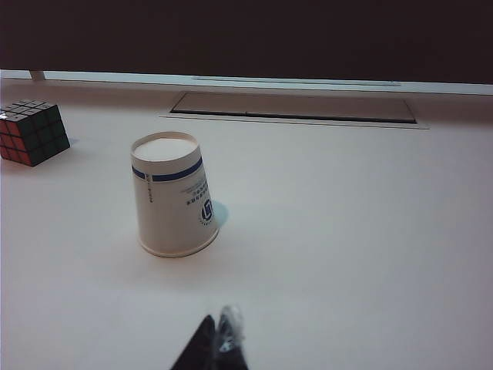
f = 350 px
**You're trying to reach the cup. Move left or right?**
left

**How far is the cup beyond where the jaws currently end, along the gripper axis?**
about 6.4 inches

